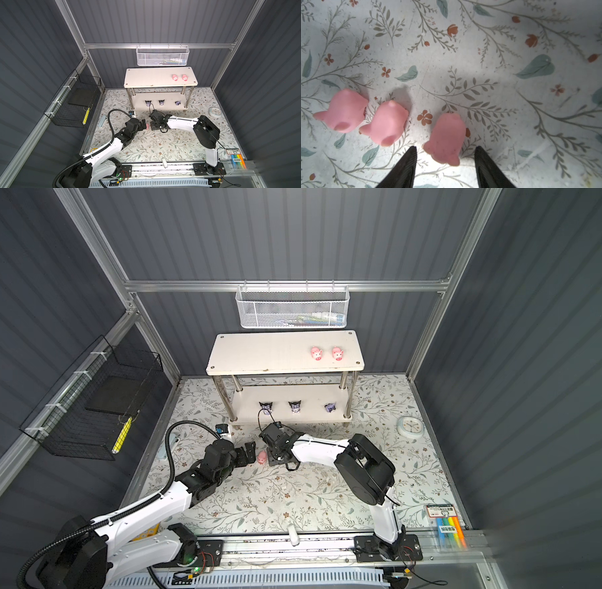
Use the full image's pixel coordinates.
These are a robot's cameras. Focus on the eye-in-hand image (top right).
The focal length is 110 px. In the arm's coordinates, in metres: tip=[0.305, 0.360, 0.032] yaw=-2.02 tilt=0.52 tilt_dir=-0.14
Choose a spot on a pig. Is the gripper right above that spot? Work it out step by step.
Pig: at (446, 135)
Spot straight below the gripper: (445, 151)
Gap right in the picture ≈ 0.002 m
Gap up in the picture ≈ 0.015 m
Picture right, in the arm's axes = (cos(yaw), sin(yaw)) = (cos(-2.02), sin(-2.02)) = (-0.434, -0.901)
Picture up, in the arm's axes = (-sin(yaw), cos(yaw)) = (0.901, -0.434)
Move = gap right · picture right + gap up · picture up = 0.002 · (-0.434, -0.901) + 0.015 · (0.901, -0.434) = (0.013, -0.008) m
Target = tip + move = (0.305, 0.360) + (0.013, -0.008) = (0.318, 0.352) m
Length of the move = √(0.013² + (-0.008)²) = 0.015 m
Lined up (within 0.02 m)? 0.015 < 0.02, so yes
